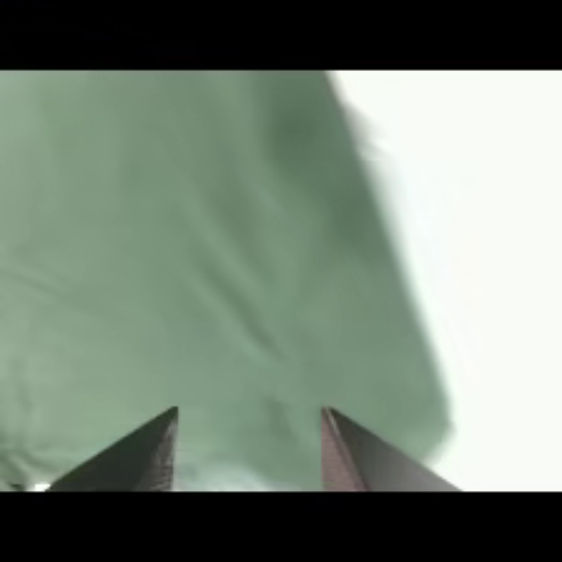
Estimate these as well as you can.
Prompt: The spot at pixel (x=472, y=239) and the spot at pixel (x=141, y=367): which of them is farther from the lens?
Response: The spot at pixel (x=141, y=367).

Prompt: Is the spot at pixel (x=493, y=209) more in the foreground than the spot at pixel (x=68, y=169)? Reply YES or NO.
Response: YES.

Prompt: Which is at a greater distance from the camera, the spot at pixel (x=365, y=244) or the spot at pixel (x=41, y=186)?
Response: The spot at pixel (x=41, y=186).

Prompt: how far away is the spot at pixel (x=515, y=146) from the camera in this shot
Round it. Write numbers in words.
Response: Eight inches.

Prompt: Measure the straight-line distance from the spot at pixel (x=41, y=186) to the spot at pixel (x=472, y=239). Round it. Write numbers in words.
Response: Nine inches.

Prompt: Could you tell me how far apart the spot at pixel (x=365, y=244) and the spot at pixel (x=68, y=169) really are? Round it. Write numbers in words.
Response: Seven inches.

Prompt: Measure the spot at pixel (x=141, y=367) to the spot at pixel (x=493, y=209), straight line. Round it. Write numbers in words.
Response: Eight inches.

